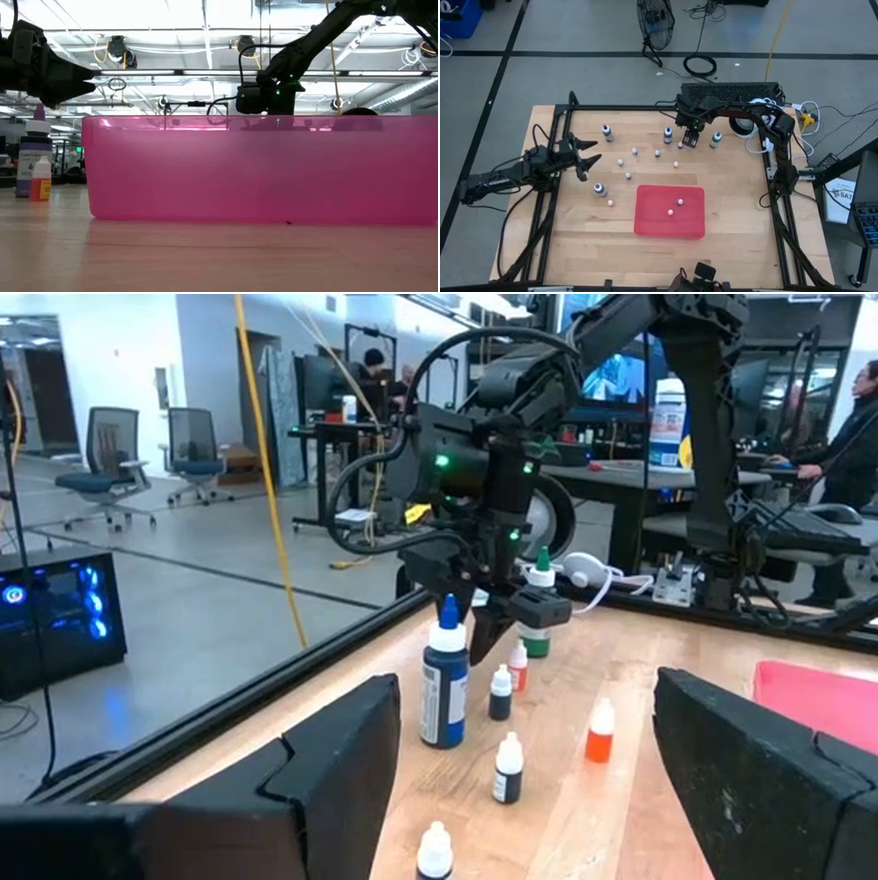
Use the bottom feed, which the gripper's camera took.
What's the horizontal offset of the blue dark bottle at <444, 680> from the tool tip in this view? Use centimeters.
3.3 cm to the left.
How far does the camera sit from the blue dark bottle at <444, 680>? Use centimeters.
38.4 cm.
